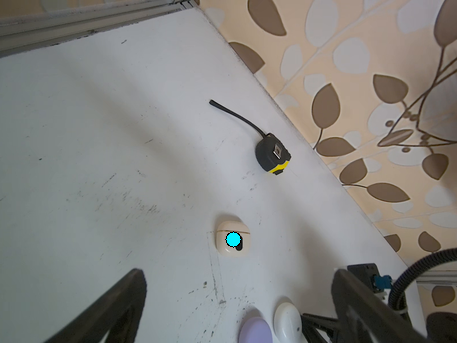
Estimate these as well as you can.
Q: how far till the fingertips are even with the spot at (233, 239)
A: About 0.132 m.
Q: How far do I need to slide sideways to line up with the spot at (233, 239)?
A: Left: 0.008 m.
